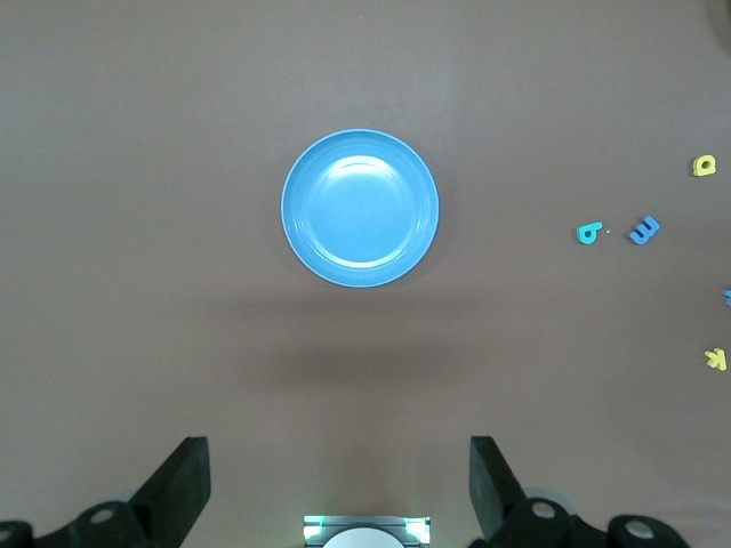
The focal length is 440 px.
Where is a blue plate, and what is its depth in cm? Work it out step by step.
Position in the image: (359, 207)
Edge pixels: (304, 152), (415, 264)
Size in the image = √((415 - 304)² + (264 - 152)²) = 158 px
Actual size ≈ 19.7 cm
Depth = focal length · actual size / size in the image = 440 · 19.7 / 158 = 54.9 cm
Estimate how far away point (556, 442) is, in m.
0.655
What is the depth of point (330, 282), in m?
0.600
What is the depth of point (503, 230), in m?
0.589
